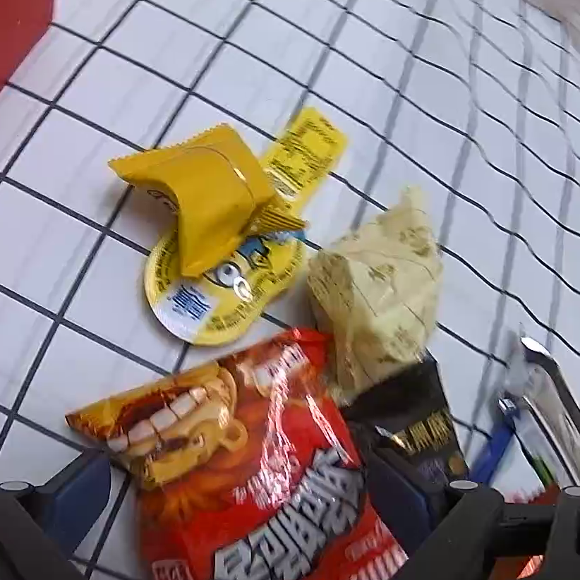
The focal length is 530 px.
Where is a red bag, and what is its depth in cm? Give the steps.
Pixel: (239, 451)
Endpoints: (141, 532), (356, 451)
Size in pixels = sqrt((356 - 141)^2 + (532 - 451)^2) = 230 px
Real size: about 7.5 cm
Distance = focal length * real size / size in pixels = 530 * 7.5 / 230 = 17.3 cm
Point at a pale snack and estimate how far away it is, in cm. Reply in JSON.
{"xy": [377, 283], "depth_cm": 17.6}
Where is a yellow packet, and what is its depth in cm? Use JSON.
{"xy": [212, 308], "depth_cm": 19.1}
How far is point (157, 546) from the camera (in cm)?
15.5
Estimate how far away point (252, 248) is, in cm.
20.0
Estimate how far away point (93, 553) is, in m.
0.172
